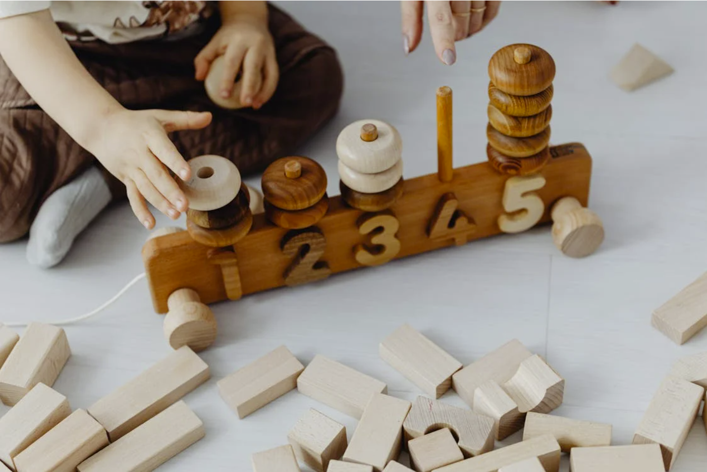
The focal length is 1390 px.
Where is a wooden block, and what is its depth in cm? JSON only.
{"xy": [150, 392], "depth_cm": 114.2}
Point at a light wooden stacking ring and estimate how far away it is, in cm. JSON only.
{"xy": [369, 149], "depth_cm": 114.2}
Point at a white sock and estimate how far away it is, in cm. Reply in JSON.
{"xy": [66, 217], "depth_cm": 127.0}
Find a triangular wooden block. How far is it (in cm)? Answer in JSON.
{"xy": [639, 69], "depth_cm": 142.4}
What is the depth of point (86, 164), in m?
1.308
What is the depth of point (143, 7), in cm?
133.6
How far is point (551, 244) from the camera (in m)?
1.266
